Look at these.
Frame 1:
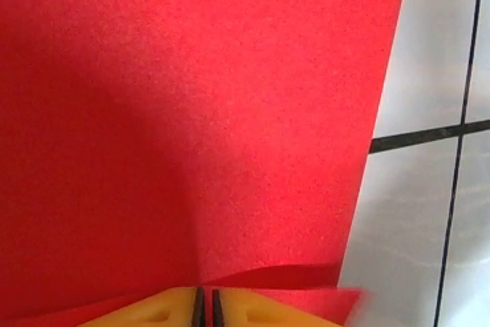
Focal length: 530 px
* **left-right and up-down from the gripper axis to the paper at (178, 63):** Left 0.5 cm, up 4.3 cm.
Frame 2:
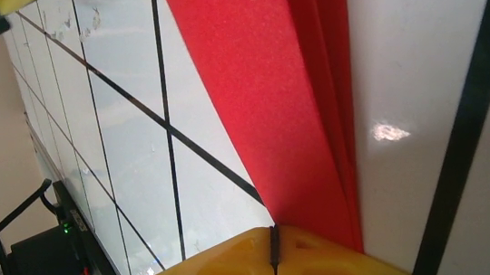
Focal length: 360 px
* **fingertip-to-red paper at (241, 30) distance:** 5.6 cm.
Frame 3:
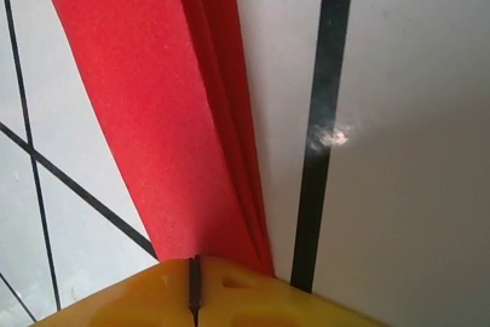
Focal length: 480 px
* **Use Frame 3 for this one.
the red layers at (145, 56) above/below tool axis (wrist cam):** Up 4.4 cm.
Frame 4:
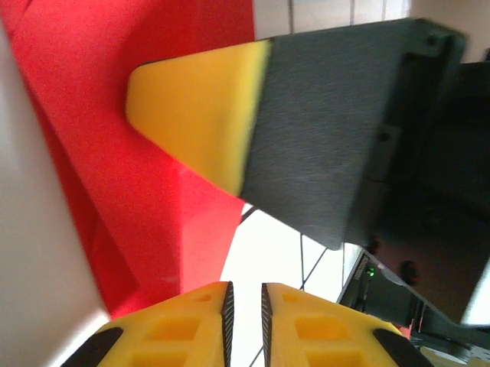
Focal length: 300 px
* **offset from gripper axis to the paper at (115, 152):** Left 3.8 cm, up 4.3 cm.
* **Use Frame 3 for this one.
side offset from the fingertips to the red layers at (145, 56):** Left 0.9 cm.
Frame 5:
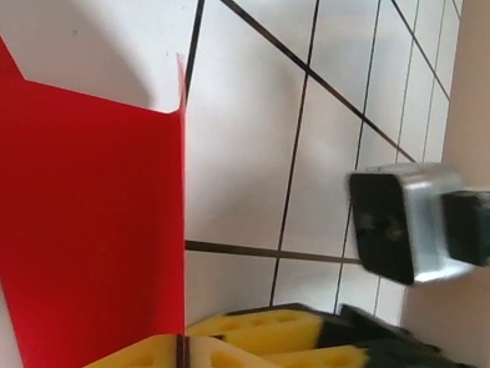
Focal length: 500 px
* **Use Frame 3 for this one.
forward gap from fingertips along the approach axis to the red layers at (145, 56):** 0.9 cm.
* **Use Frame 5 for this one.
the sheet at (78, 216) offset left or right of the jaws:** Left 2.9 cm.
